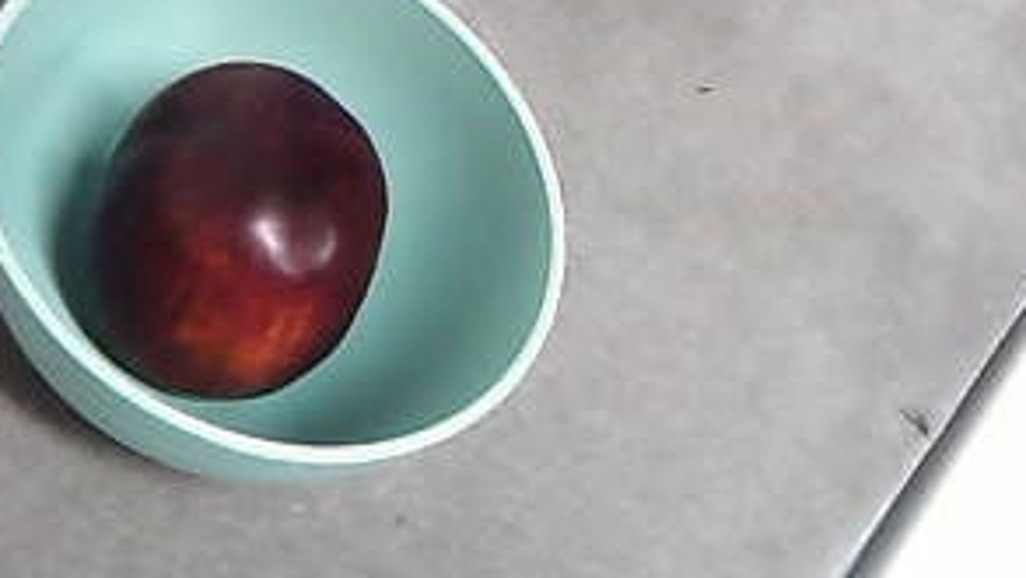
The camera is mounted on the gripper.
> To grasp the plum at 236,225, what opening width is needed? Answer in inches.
2.1 in
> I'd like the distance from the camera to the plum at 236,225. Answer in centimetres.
29.7 cm
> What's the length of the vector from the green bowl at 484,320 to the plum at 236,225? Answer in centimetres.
6.8 cm
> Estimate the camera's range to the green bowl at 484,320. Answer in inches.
13.4 in
